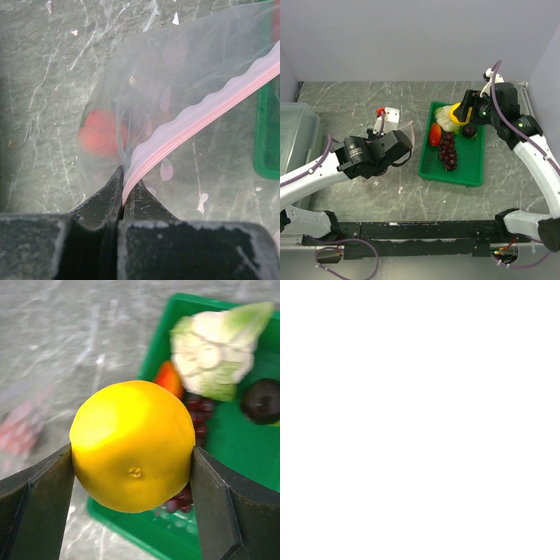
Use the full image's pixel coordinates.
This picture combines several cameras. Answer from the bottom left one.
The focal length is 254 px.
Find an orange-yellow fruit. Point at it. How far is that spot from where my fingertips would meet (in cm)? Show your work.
Where the fingertips would meet: pixel (134, 450), depth ≈ 14.9 cm
Orange-yellow fruit: pixel (126, 425), depth ≈ 12.4 cm
Forward = object depth − fingertip depth = 12.4 − 14.9 = -2.5 cm
Right of the fingertips ≈ -0.3 cm
Down from the fingertips ≈ -1.5 cm
Total distance = √(forward² + right² + down²) = √((-2.5)² + (-0.3)² + (-1.5)²) = 2.9 cm
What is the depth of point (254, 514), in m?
0.06
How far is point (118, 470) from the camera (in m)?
0.13
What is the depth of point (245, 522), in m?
0.07
